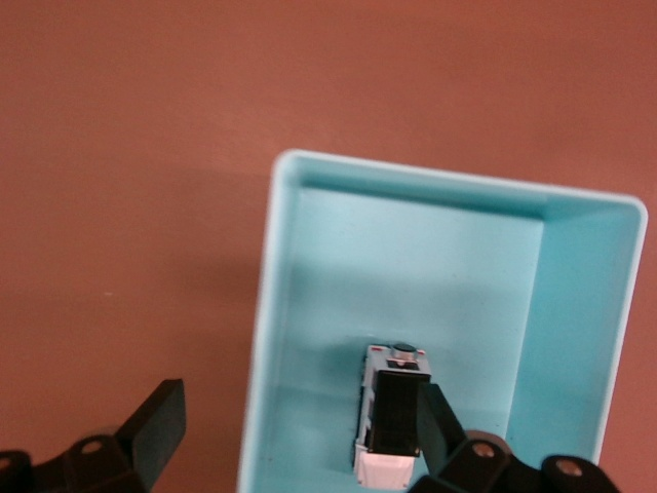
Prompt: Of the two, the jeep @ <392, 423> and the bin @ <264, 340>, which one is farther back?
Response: The jeep.

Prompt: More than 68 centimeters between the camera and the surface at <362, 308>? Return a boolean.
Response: False

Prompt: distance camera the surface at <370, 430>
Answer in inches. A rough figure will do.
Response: 12 inches.

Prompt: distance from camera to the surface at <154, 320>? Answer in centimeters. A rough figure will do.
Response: 35 centimeters.

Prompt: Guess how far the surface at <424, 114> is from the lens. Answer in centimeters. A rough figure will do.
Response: 34 centimeters.

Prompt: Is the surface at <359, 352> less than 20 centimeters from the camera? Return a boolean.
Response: False

